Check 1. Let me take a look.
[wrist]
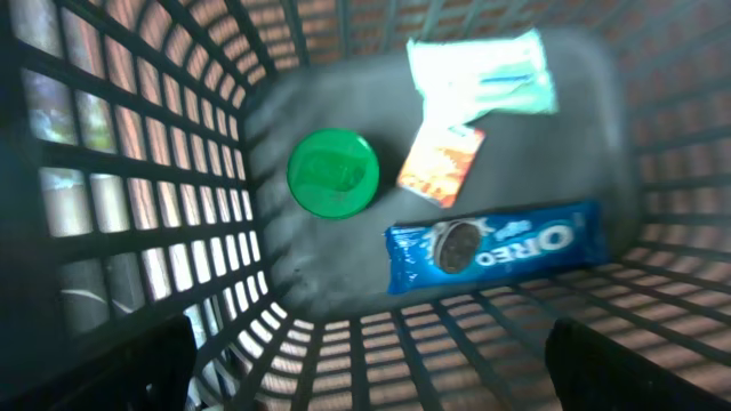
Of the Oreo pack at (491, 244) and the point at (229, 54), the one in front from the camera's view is the point at (229, 54).
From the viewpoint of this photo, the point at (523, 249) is 33.3 centimeters away.
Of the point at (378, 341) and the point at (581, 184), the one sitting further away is the point at (581, 184).
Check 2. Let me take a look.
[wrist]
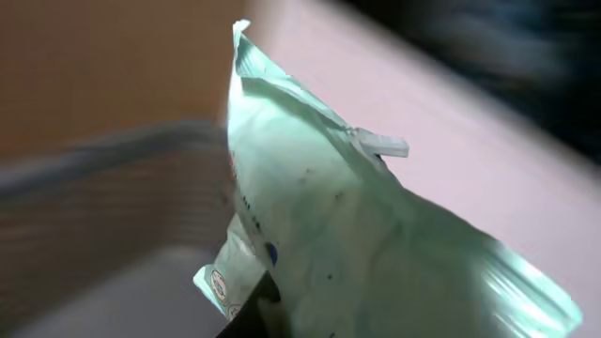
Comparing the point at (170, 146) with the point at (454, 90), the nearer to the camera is the point at (170, 146).
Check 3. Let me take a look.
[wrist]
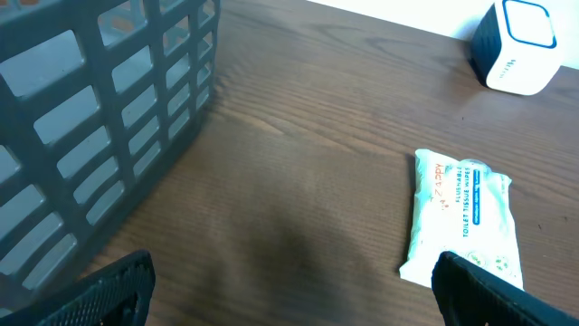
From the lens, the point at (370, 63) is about 41.2 centimeters away.
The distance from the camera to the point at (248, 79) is 34.3 centimeters.
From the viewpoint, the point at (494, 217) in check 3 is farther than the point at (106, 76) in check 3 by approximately 9.8 centimeters.
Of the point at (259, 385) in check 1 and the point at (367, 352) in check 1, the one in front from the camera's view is the point at (259, 385) in check 1.
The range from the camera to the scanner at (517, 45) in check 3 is 38.4 centimeters.
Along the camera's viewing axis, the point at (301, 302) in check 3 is 19.7 centimeters out.
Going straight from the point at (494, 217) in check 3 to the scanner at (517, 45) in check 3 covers 29.6 centimeters.
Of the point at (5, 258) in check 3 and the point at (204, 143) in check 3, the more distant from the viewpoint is the point at (204, 143) in check 3.
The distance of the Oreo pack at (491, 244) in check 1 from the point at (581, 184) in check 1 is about 11.3 centimeters.
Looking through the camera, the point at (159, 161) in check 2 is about 33.7 centimeters away.
